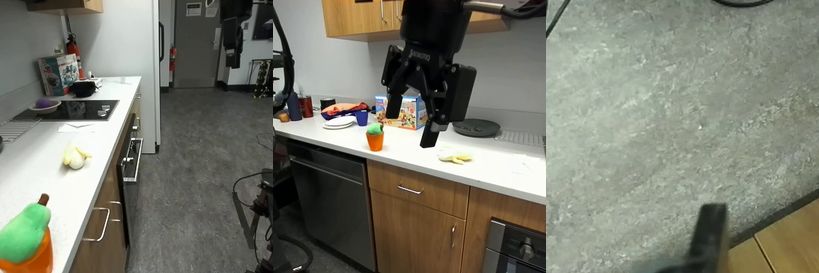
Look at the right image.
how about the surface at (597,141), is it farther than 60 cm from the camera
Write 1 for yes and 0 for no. 1
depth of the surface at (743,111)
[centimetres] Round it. 131 cm.
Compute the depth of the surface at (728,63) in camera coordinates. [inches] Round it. 51 in.
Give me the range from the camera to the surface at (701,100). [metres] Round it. 1.31 m.
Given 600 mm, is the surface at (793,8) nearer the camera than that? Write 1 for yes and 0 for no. 0
